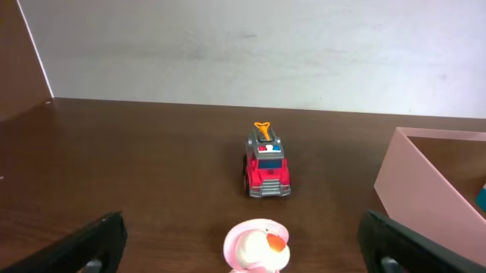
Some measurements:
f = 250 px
<question>Could you work out the 3D offset from the gripper's fingertips to the truck? Three numbers please, in inches, along the camera axes: x right, y up, z backward.</question>
<answer>(1.2, -0.1, -9.3)</answer>
<question>State the position of the duck relative to the fingertips of the gripper as x, y, z values in inches, with the camera axes being x right, y up, z backward.</question>
<answer>(0.6, -2.7, -5.2)</answer>
